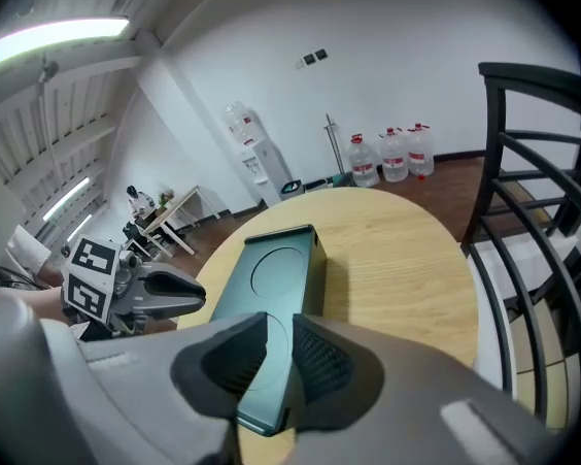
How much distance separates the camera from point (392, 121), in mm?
Roughly 1197 mm from the viewpoint.
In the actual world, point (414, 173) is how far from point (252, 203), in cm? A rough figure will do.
It comes to 196 cm.
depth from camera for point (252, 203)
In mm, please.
Close to 2058 mm.
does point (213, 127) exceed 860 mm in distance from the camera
yes
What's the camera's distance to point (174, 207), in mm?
Roughly 1887 mm from the viewpoint.
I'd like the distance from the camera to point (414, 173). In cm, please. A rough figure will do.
Approximately 133 cm.
